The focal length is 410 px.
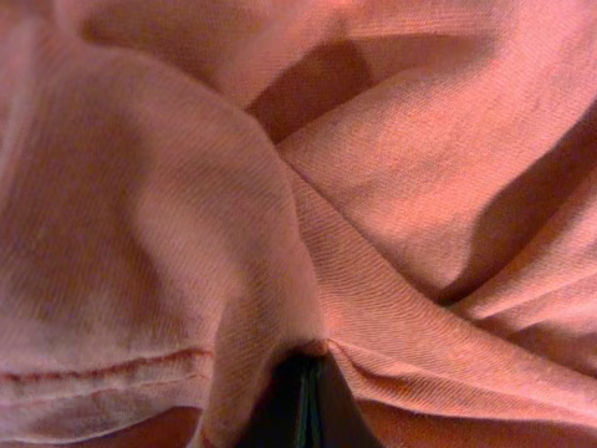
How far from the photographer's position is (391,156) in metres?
0.096

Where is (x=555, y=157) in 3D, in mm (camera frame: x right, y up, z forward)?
(68, 17, 103)

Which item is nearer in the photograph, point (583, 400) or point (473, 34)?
point (473, 34)

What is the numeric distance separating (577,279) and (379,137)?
0.066m

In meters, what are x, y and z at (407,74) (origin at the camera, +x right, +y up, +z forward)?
(0.026, 0.035, 0.094)

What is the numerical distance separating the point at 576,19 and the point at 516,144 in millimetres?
31

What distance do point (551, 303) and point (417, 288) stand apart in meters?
0.038

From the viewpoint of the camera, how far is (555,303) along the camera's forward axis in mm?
108

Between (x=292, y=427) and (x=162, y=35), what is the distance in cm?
8.3

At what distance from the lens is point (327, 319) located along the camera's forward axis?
0.101m

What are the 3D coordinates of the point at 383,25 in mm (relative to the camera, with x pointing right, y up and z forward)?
(20, 46, 93)

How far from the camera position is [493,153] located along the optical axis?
0.331ft

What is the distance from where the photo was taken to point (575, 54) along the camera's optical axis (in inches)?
3.80

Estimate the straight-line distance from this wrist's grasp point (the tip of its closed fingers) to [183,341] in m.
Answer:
0.031

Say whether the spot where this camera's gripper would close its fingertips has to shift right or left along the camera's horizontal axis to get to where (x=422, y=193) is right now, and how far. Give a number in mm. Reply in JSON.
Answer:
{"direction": "right", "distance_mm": 29}

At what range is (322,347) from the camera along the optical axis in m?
0.093

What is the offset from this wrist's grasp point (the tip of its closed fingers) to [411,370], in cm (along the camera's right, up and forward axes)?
(2.8, -0.6, 1.3)

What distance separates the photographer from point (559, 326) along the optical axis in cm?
11.2

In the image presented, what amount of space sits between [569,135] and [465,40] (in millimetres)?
39

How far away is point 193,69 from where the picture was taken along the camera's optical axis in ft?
0.305

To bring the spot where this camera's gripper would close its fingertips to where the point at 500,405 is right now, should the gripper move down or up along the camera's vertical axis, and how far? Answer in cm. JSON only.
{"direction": "down", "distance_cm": 1.8}

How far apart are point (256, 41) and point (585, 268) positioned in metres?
0.100

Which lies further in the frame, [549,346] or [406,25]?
[549,346]

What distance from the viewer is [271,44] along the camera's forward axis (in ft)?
0.305
